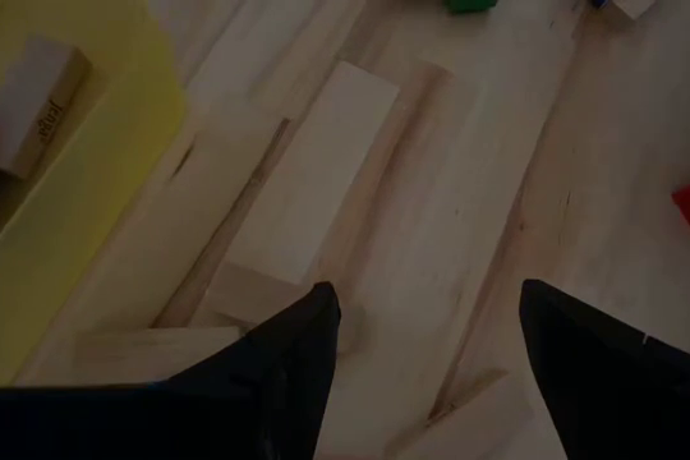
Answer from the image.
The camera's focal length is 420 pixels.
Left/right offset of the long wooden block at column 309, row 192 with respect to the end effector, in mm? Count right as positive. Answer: -60
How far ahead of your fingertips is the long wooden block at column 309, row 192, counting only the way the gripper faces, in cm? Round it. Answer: 14
